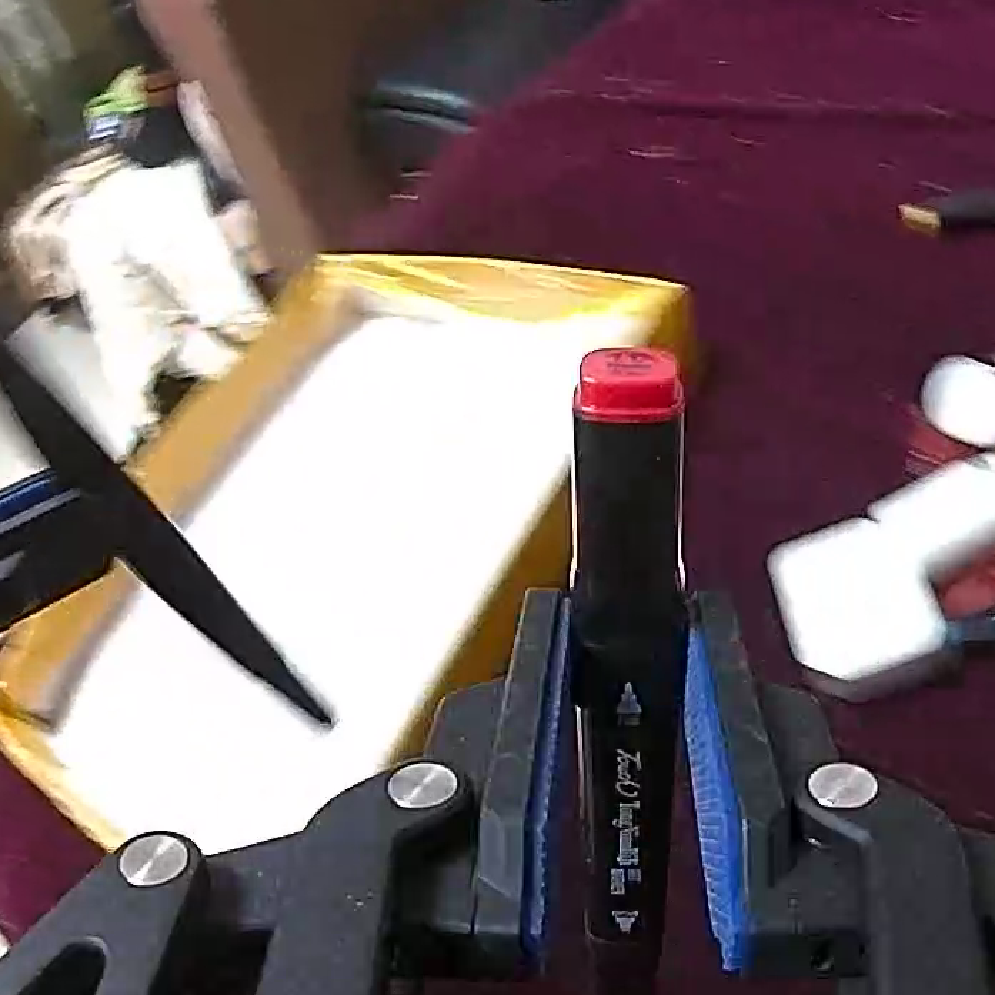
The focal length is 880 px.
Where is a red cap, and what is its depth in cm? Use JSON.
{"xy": [655, 391], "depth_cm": 10.3}
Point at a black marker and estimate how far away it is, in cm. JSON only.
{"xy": [631, 617], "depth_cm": 11.0}
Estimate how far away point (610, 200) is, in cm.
52.6
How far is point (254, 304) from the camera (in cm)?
169.7
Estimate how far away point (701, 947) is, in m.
0.22
